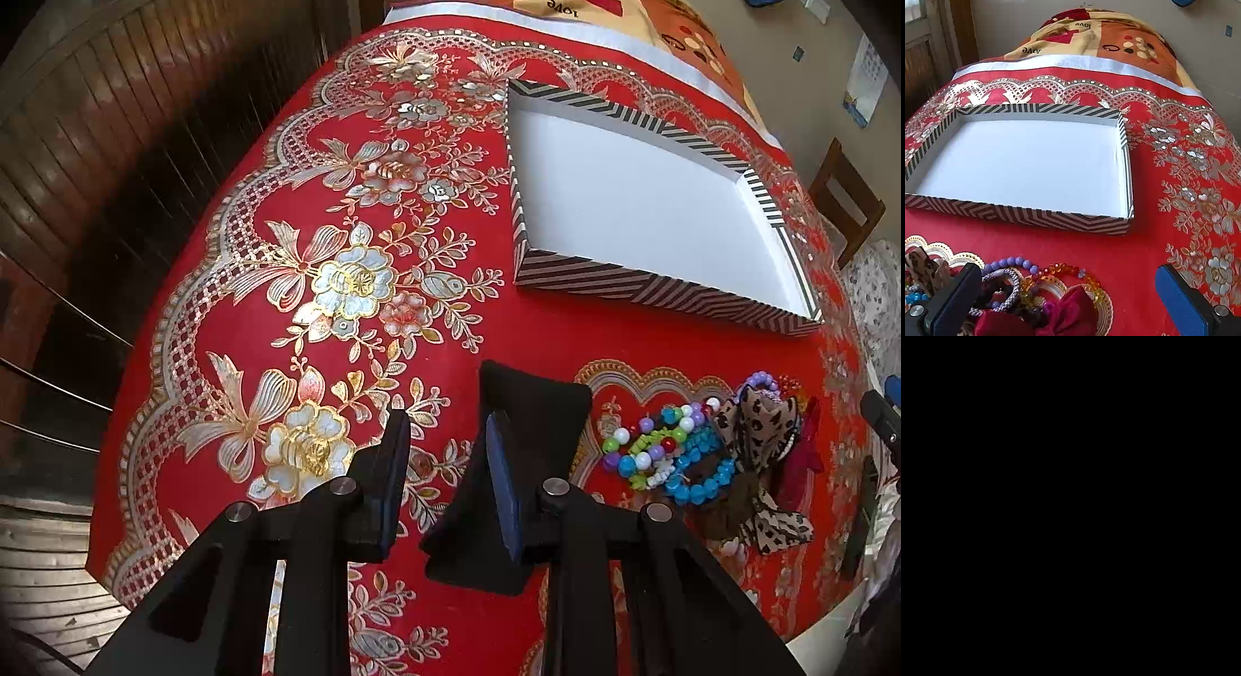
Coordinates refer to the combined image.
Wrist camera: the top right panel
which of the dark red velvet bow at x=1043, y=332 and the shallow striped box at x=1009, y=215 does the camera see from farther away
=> the shallow striped box
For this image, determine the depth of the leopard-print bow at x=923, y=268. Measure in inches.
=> 5.0 inches
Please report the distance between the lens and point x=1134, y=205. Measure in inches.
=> 10.1 inches
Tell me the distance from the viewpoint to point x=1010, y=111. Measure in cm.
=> 38.0 centimeters
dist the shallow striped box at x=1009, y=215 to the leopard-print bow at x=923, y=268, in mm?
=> 110 millimeters
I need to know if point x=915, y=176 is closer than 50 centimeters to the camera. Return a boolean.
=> true
